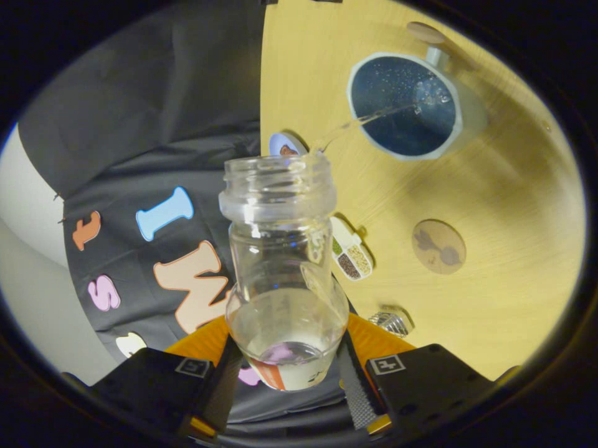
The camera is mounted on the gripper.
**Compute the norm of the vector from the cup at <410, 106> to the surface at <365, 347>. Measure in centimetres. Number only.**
26.5

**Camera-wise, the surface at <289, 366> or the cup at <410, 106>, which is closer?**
surface at <289, 366>

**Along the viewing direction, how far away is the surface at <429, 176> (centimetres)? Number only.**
23.3

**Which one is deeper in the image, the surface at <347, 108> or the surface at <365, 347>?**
surface at <347, 108>

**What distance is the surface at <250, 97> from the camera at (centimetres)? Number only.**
77.6

